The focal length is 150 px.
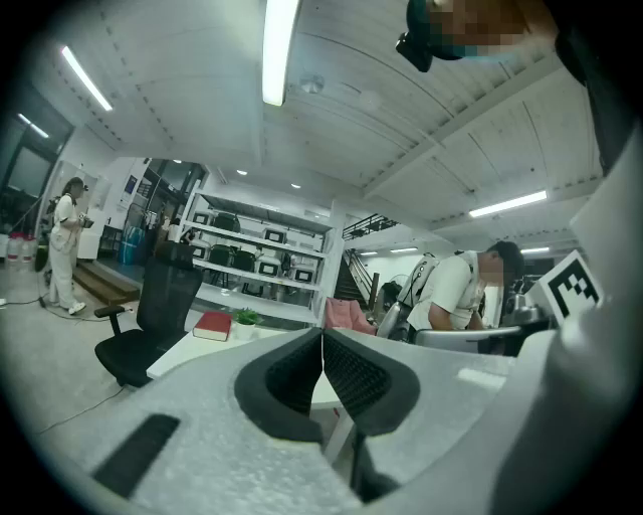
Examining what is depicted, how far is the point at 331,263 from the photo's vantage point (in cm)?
198.4

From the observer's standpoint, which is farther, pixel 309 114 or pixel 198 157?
pixel 198 157

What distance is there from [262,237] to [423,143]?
7.567 feet

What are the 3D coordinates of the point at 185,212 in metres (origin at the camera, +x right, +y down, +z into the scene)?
(-1.685, -0.498, 1.456)

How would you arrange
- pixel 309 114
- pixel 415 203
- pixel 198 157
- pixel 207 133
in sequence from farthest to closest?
pixel 415 203 > pixel 198 157 > pixel 207 133 > pixel 309 114

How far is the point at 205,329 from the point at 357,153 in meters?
2.476

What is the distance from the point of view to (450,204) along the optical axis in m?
2.386

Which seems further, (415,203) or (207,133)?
(415,203)

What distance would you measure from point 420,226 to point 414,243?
2.271 meters

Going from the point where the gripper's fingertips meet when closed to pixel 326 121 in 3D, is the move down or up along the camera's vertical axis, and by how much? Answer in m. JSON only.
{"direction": "up", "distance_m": 1.617}

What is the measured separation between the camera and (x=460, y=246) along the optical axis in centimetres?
355.5

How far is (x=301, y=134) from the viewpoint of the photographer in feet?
5.666

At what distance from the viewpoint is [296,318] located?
183.4 centimetres

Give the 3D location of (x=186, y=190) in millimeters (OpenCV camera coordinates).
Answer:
(-5885, -2709, 4970)

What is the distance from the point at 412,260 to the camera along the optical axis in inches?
205.10

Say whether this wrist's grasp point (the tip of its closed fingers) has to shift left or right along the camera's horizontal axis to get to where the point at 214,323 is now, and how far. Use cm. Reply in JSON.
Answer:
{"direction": "left", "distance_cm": 59.6}

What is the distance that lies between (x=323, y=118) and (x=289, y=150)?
82.7 centimetres

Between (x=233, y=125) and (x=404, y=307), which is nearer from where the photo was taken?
(x=404, y=307)

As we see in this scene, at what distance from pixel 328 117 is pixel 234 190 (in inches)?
271.40

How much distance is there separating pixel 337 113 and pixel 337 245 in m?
1.622

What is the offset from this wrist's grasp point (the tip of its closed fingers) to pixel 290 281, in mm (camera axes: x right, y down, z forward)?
(-406, 298, 1752)

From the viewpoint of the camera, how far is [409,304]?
1092 millimetres

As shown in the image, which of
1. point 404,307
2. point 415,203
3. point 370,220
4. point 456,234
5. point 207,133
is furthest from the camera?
point 370,220

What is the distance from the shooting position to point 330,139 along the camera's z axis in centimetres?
174.9

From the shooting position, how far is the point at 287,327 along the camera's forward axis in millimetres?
2349

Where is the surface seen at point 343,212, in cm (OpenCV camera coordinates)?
(37.3, -73.5, 268.5)

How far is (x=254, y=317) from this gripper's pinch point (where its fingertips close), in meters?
0.798
